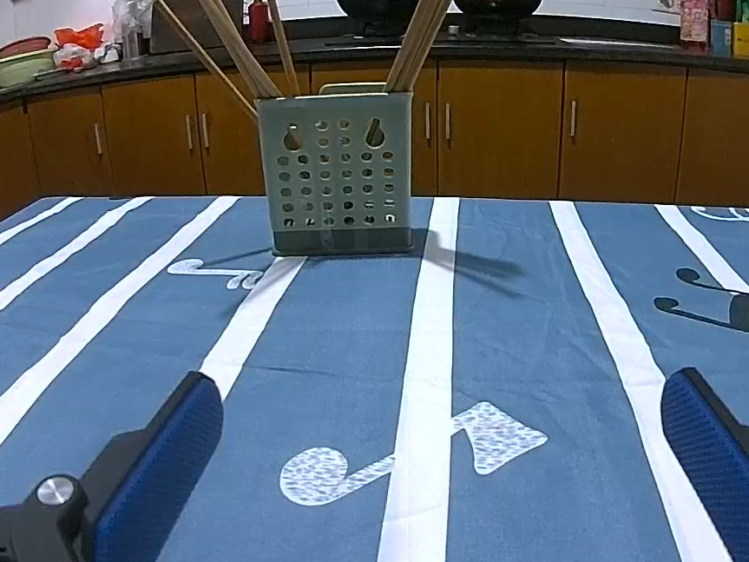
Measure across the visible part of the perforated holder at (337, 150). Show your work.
True size ≈ 12.7 cm
Edges: (263, 171), (411, 166)
Size in the image = √((411 − 263)² + (171 − 166)²) = 148 px
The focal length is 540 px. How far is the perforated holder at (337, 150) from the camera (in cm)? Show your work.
Distance from the camera = focal length × true size ÷ size in the image = 540 × 12.7 ÷ 148 = 46.3 cm
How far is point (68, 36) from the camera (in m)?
1.779
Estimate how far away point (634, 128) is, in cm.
157.6
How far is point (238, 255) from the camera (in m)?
0.463
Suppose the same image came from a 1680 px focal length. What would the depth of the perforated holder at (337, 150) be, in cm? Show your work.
Distance from the camera = focal length × true size ÷ size in the image = 1680 × 12.7 ÷ 148 = 144.2 cm
